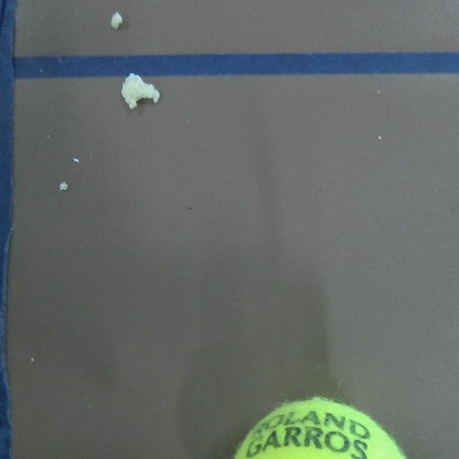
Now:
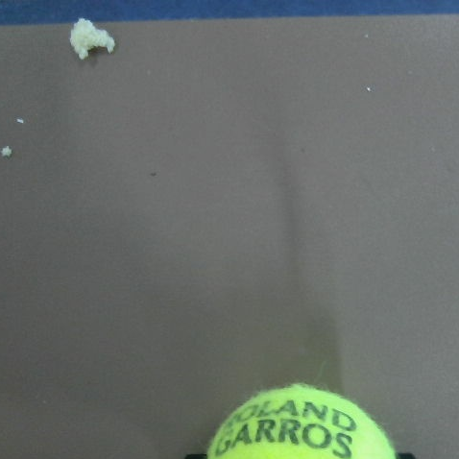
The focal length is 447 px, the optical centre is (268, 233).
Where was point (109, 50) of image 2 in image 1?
[155, 101]
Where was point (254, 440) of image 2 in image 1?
[283, 444]
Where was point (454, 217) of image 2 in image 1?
[454, 251]
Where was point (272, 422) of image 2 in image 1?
[298, 429]
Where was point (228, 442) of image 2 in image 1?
[258, 445]
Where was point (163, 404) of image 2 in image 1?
[194, 411]
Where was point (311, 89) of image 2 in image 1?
[329, 137]
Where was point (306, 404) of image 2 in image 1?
[327, 415]
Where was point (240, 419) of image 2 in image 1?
[269, 426]
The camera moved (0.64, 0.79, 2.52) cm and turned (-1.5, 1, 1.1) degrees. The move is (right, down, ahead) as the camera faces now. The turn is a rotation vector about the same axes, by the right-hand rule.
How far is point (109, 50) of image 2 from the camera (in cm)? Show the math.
In image 1: (155, 101)
Lens distortion: small
Corrected for the turn = (155, 101) rotated by (1.5, -1, -1.1) degrees = (143, 90)
Disparity in y = 90 − 50 = 40 px
Pixels from centre = 90 − 233 = -143 px
Depth = (focal length × move down − pixels from centre × move ahead) ÷ disparity = (447 × 0.79 − (-143) × 2.52) ÷ 40 = (353.13 − (-360.36)) ÷ 40 = 713.49 ÷ 40 = 17.8 cm
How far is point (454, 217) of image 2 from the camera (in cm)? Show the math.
In image 1: (454, 251)
Lens distortion: small
Corrected for the turn = (454, 251) rotated by (1.5, -1, -1.1) degrees = (445, 236)
Disparity in y = 236 − 217 = 19 px
Pixels from centre = 236 − 233 = 3 px
Depth = (focal length × move down − pixels from centre × move ahead) ÷ disparity = (447 × 0.79 − 3 × 2.52) ÷ 19 = (353.13 − 7.56) ÷ 19 = 345.57 ÷ 19 = 18.2 cm
